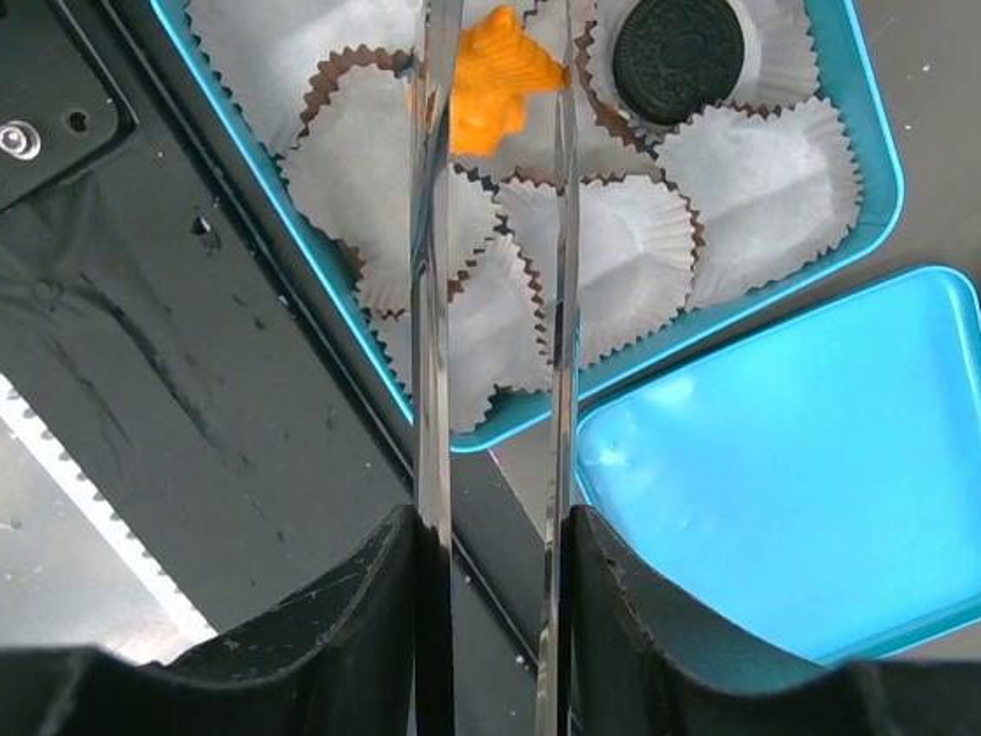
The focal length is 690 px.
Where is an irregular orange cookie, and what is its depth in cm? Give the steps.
Location: (489, 79)
Opposite edges: (450, 119), (535, 41)
Apparent size = √((535 - 450)² + (119 - 41)²) = 115 px
True size ≈ 3.1 cm
Distance from the camera = focal length × true size / apparent size = 690 × 3.1 / 115 = 18.6 cm
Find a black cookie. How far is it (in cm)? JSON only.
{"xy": [678, 51], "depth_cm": 24.1}
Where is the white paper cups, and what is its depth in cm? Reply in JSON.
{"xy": [727, 167], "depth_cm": 26.3}
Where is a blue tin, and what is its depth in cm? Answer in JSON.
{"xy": [873, 193], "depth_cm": 23.7}
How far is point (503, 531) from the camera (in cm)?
32.3
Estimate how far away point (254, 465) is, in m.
0.296
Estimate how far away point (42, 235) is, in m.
0.259
